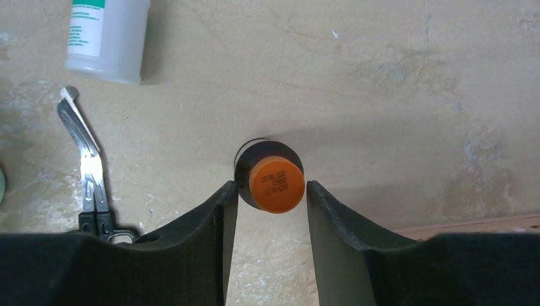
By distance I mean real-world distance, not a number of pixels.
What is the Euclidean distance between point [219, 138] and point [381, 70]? 157 mm
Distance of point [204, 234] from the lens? 81 mm
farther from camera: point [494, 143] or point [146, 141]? point [494, 143]
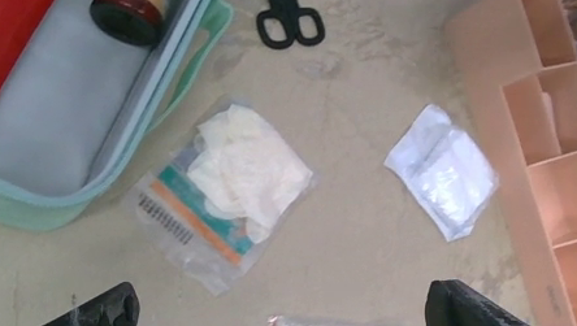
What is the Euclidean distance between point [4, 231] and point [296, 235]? 196 mm
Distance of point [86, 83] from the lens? 365 mm
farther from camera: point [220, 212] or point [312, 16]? point [312, 16]
